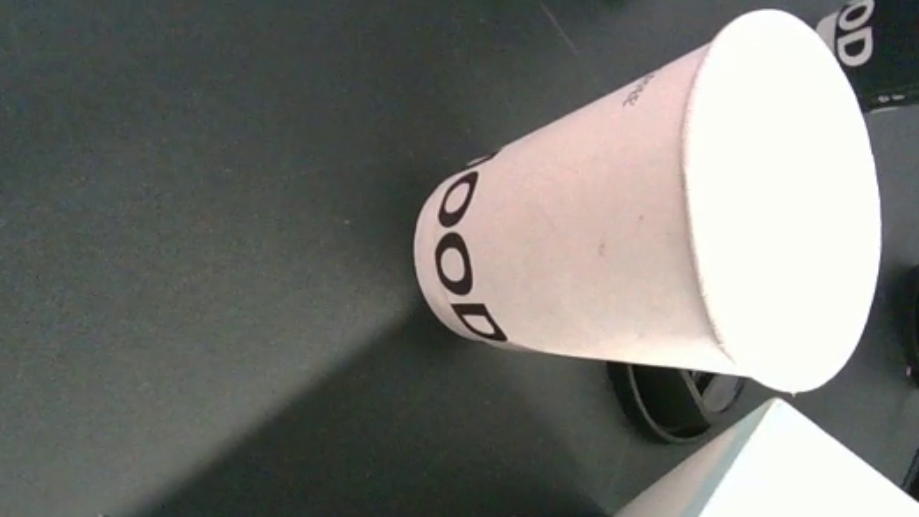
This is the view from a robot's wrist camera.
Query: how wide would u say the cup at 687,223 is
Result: 0.075 m
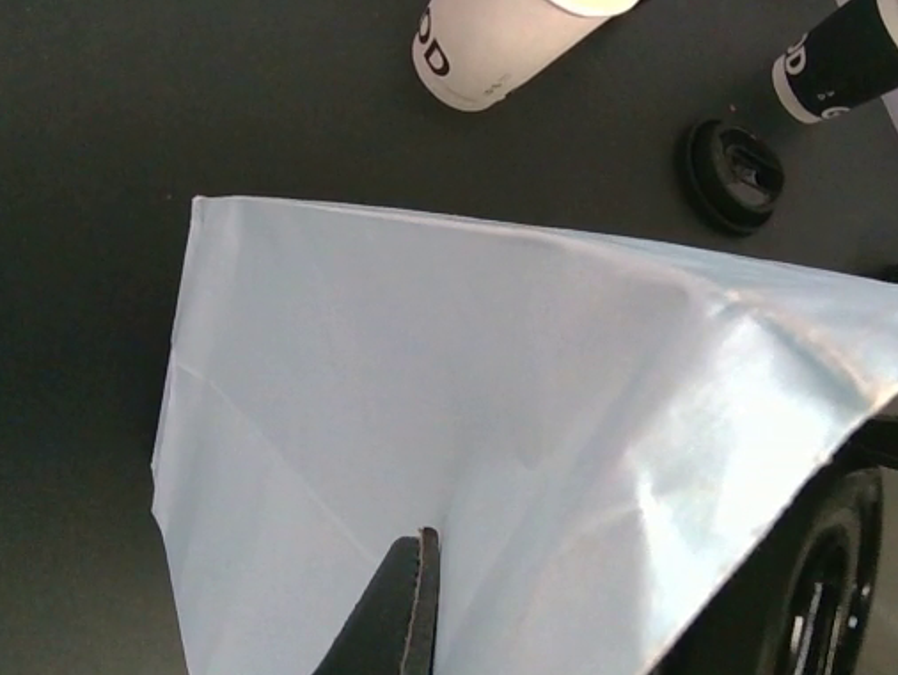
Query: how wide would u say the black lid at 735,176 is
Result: 0.081 m
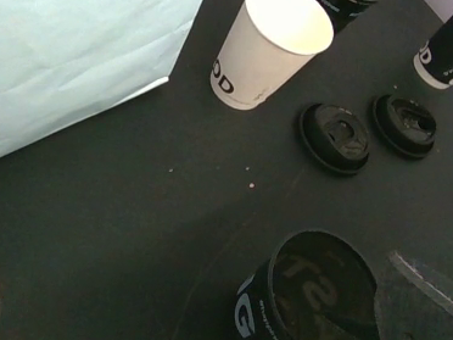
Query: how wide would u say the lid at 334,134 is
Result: 0.082 m
